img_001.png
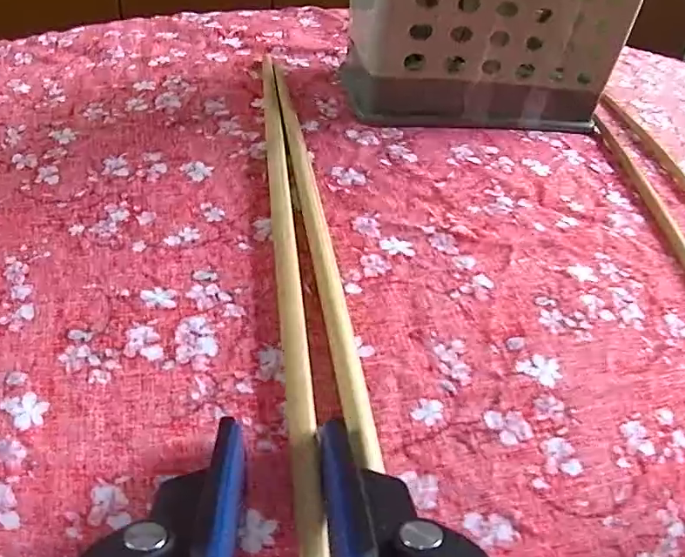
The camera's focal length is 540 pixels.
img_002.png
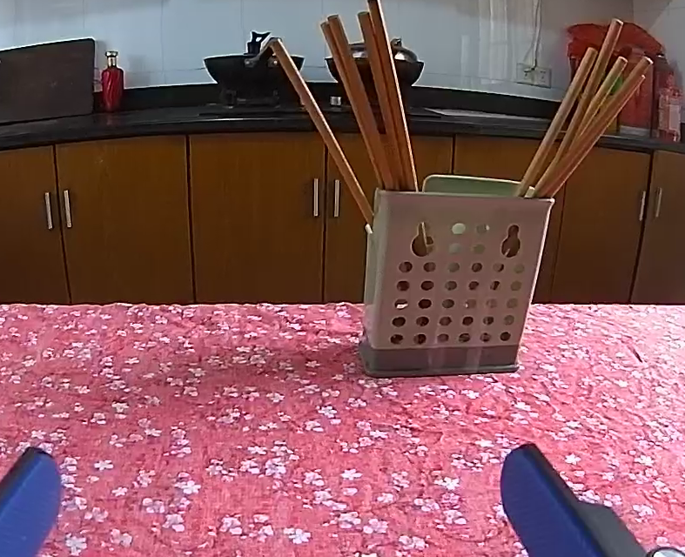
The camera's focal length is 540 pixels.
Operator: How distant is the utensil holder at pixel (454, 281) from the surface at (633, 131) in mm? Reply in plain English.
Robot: The real-world distance between the surface at (633, 131) and the utensil holder at pixel (454, 281) is approximately 1911mm.
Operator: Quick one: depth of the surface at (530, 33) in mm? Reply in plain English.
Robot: The range from the camera to the surface at (530, 33) is 2021mm.
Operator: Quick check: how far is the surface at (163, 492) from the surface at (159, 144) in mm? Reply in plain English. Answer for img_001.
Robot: Between the surface at (163, 492) and the surface at (159, 144), the distance is 157mm.
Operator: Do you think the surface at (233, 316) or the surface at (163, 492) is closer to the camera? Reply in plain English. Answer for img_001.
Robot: Measured from the camera, the closer of the surface at (233, 316) and the surface at (163, 492) is the surface at (163, 492).
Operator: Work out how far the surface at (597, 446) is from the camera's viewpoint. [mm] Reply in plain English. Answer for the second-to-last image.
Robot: The distance from the camera to the surface at (597, 446) is 137mm.
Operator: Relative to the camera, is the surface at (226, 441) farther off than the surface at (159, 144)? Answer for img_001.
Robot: no
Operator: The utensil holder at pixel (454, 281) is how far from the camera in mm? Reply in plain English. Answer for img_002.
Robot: From where the picture was taken, the utensil holder at pixel (454, 281) is about 387mm away.
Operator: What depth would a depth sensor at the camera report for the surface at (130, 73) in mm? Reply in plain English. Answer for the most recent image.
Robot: The picture puts the surface at (130, 73) at a depth of 1785mm.
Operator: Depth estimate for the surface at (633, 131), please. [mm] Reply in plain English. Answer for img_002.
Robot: Looking through the camera, the surface at (633, 131) is about 1847mm away.
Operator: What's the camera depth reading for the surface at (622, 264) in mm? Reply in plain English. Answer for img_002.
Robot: The surface at (622, 264) sits 1785mm from the camera.
